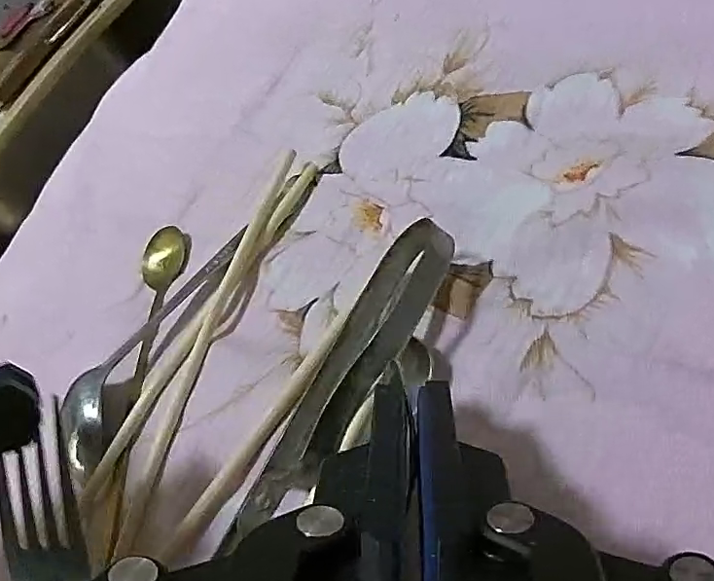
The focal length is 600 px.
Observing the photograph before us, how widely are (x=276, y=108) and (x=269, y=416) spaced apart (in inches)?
6.30

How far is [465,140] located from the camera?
0.199m

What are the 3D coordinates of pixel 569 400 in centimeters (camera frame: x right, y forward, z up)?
(5.0, 13.3, -2.6)

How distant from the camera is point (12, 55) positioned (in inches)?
26.07

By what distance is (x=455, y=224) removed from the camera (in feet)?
0.597

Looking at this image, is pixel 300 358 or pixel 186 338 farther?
pixel 186 338

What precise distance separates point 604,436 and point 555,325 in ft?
0.108

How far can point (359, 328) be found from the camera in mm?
155

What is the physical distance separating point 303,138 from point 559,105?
0.365ft

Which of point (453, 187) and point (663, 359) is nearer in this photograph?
point (663, 359)

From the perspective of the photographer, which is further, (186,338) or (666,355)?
(186,338)

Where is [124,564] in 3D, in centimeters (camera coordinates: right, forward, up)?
(-3.2, 7.2, -3.8)

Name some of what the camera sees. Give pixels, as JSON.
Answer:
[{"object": "fork", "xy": [37, 497]}]

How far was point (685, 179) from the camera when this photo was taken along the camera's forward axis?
144mm

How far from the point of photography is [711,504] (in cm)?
10.3

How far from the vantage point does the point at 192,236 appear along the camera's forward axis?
0.832 ft

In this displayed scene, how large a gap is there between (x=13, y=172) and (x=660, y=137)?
0.797 meters

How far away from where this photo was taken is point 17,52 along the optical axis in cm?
64.6
